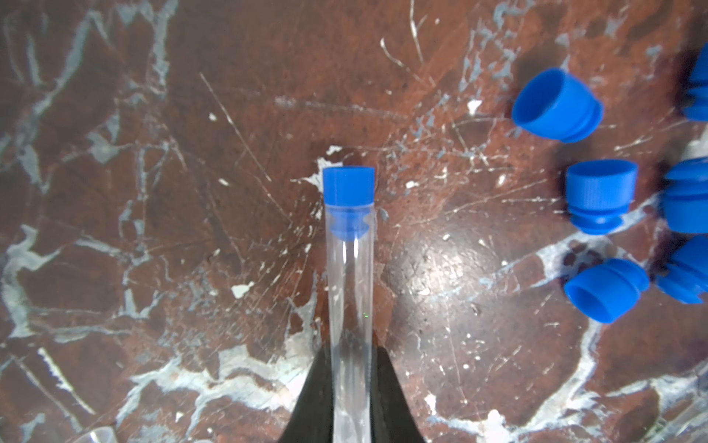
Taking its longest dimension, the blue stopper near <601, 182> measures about 0.9 inches.
